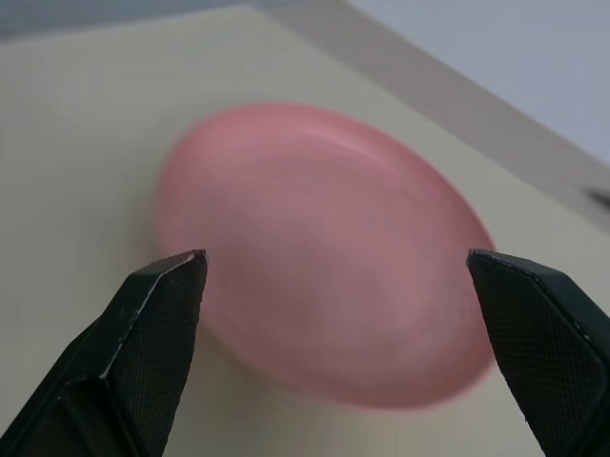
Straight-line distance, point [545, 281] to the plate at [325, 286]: 13cm.
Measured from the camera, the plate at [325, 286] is 20cm away.
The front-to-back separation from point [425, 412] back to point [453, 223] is 11cm.
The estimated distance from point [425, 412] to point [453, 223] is 15cm.
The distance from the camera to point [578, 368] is 6cm.
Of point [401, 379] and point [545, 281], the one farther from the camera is point [401, 379].
